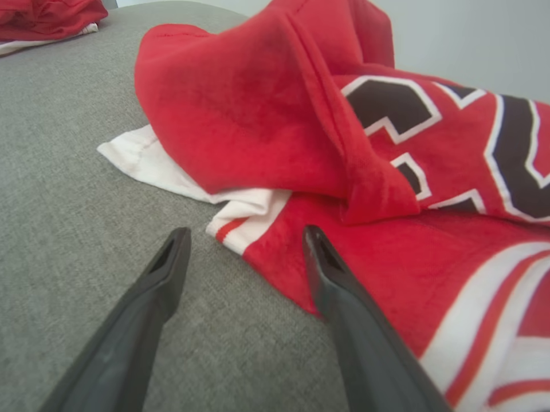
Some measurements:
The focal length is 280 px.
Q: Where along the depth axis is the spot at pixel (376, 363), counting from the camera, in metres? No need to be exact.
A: Roughly 0.06 metres.
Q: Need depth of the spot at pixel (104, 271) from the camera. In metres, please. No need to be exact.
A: It's roughly 0.09 metres from the lens.
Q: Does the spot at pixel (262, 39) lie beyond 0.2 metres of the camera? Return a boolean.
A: False
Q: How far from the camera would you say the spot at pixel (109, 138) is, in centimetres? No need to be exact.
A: That's 14 centimetres.
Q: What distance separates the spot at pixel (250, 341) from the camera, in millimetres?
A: Roughly 75 millimetres.
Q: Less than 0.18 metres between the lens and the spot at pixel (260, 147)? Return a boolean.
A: True
